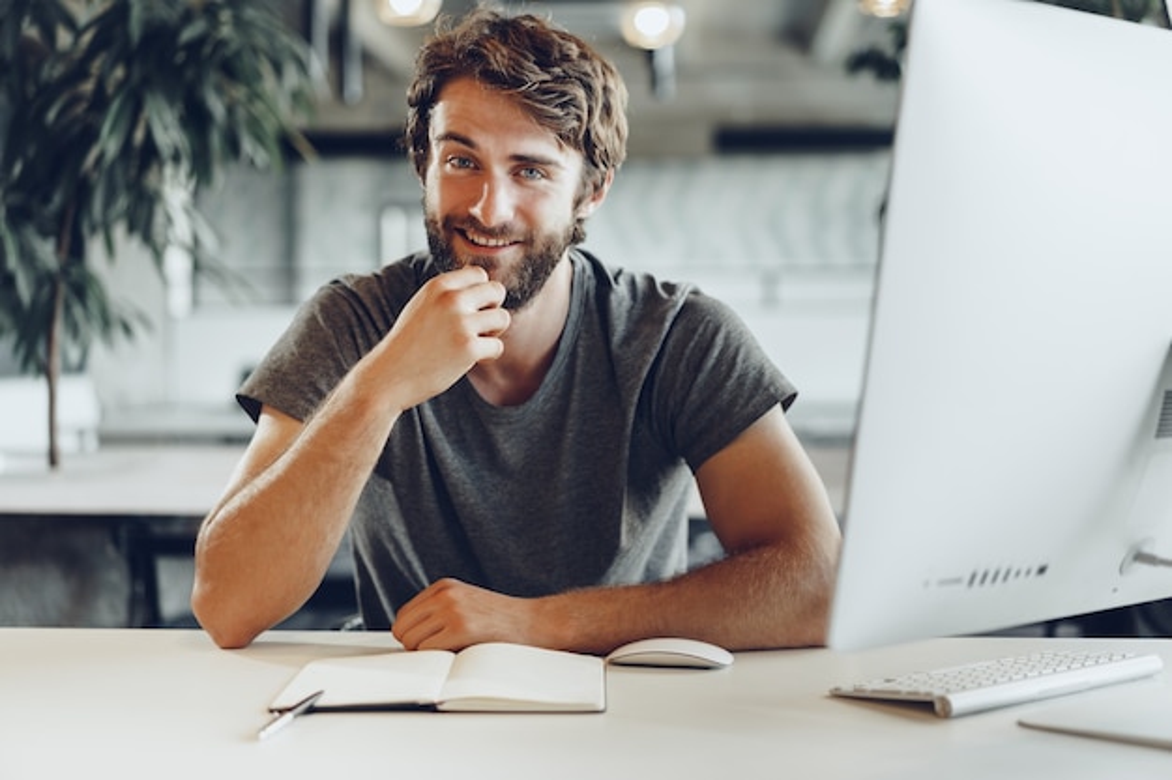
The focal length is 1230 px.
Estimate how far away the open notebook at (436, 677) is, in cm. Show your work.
Edge pixels: (292, 677), (606, 677)
Real size parallel to the image plane ≈ 26.5 cm
Apparent size = 606 - 292 = 314 px
Distance from the camera = focal length * real size / apparent size = 1230 * 26.5 / 314 = 103.8 cm
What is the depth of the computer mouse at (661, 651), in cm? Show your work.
Edge pixels: (608, 655), (734, 658)
Real size parallel to the image plane ≈ 11.6 cm
Apparent size = sqrt((734 - 608)^2 + (658 - 655)^2) = 126 px
Distance from the camera = focal length * real size / apparent size = 1230 * 11.6 / 126 = 113.2 cm
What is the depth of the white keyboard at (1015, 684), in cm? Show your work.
Edge pixels: (829, 693), (1160, 659)
Real size parallel to the image plane ≈ 27.9 cm
Apparent size = sqrt((1160 - 829)^2 + (693 - 659)^2) = 333 px
Distance from the camera = focal length * real size / apparent size = 1230 * 27.9 / 333 = 103.1 cm
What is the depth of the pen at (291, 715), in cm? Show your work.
Edge pixels: (257, 733), (323, 690)
Real size parallel to the image plane ≈ 6.1 cm
Apparent size = sqrt((323 - 257)^2 + (733 - 690)^2) = 79 px
Distance from the camera = focal length * real size / apparent size = 1230 * 6.1 / 79 = 95.0 cm
